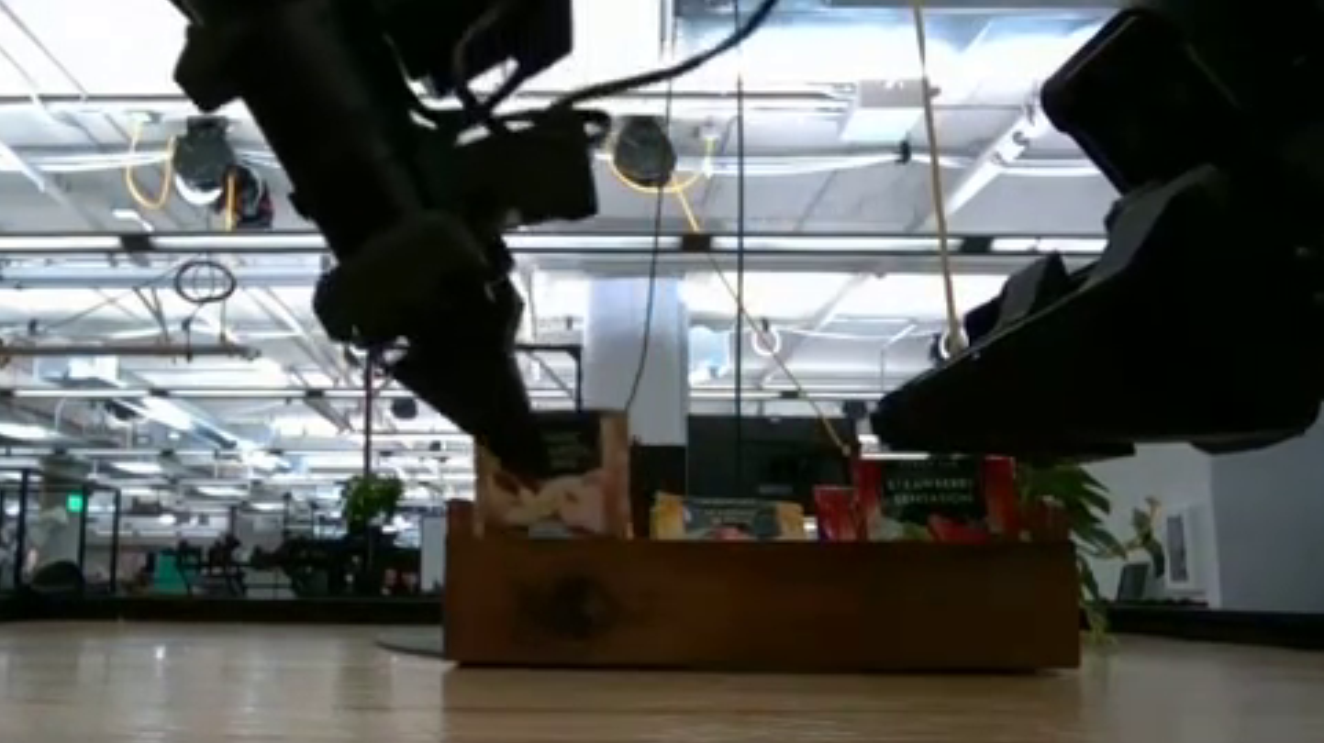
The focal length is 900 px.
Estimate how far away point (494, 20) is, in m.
0.354
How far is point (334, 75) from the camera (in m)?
0.341
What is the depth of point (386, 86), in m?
0.352
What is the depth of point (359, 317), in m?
0.283
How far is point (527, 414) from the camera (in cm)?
36.5
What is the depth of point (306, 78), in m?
0.340
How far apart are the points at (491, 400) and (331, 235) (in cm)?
9.1
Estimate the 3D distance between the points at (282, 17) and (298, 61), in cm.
1.7
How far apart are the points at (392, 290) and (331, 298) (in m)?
0.019
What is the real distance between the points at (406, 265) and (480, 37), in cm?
13.4
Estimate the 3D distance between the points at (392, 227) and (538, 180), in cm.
8.6
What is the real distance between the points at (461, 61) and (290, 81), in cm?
6.8
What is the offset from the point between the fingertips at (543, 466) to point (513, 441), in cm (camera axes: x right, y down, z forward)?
-1.2, -1.0, -0.9
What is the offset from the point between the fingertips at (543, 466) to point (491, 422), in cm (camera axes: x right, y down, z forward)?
-2.1, -1.8, -1.3
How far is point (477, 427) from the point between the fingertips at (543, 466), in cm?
3.3
